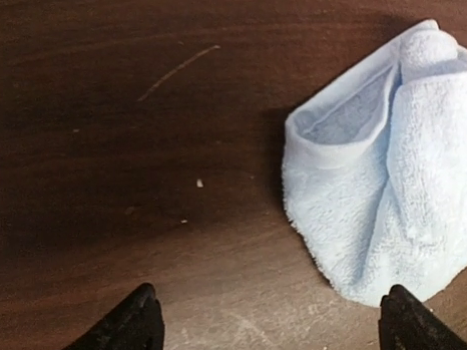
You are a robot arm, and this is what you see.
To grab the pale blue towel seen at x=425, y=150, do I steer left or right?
right
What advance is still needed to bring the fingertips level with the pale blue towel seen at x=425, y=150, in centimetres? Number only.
9
